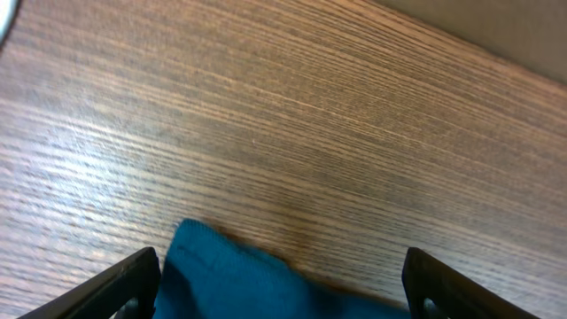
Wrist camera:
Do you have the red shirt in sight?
no

Is a dark blue shirt visible?
yes

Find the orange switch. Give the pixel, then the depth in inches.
not found

